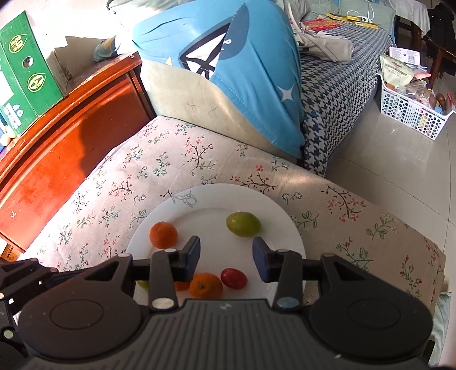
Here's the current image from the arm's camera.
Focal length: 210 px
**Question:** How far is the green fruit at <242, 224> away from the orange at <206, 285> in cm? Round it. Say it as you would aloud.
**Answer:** Seven centimetres.

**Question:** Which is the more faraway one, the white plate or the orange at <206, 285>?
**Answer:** The white plate.

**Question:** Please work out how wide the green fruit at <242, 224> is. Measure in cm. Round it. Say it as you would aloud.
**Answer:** Four centimetres.

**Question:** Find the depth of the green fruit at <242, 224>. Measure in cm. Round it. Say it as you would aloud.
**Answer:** Twenty-one centimetres.

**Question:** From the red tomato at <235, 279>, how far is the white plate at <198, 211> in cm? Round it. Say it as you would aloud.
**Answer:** Ten centimetres.

